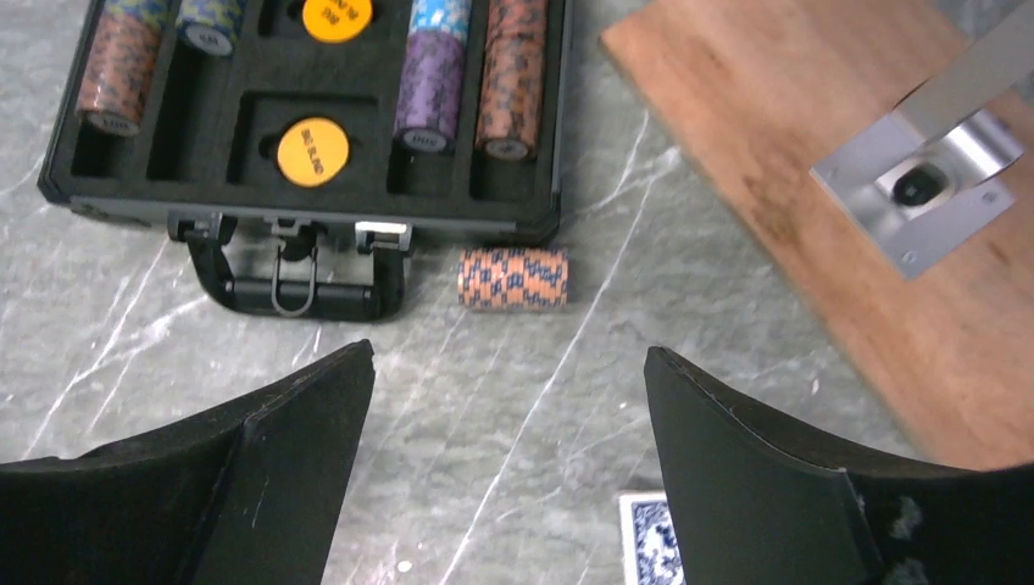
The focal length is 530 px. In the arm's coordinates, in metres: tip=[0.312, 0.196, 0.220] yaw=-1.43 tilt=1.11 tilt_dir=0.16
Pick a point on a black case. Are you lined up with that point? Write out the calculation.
Black case: pixel (188, 177)
Where the gripper would land if it went straight down: (532, 392)
Error right in the image ≈ -0.231 m
Error up in the image ≈ 0.142 m
Image right, in the arm's axes = (cos(yaw), sin(yaw)) = (cos(-1.43), sin(-1.43)) = (0.140, -0.990)
Image up, in the arm's axes = (-sin(yaw), cos(yaw)) = (0.990, 0.140)
Move = error right × image right + error up × image up = -0.231 × (0.140, -0.990) + 0.142 × (0.990, 0.140) = (0.108, 0.249) m
New position = tip + move = (0.312, 0.196) + (0.108, 0.249) = (0.420, 0.445) m
Distance to move = √(0.108² + 0.249²) = 0.271 m
Lined up (within 0.02 m)? 0.271 ≥ 0.02, so no
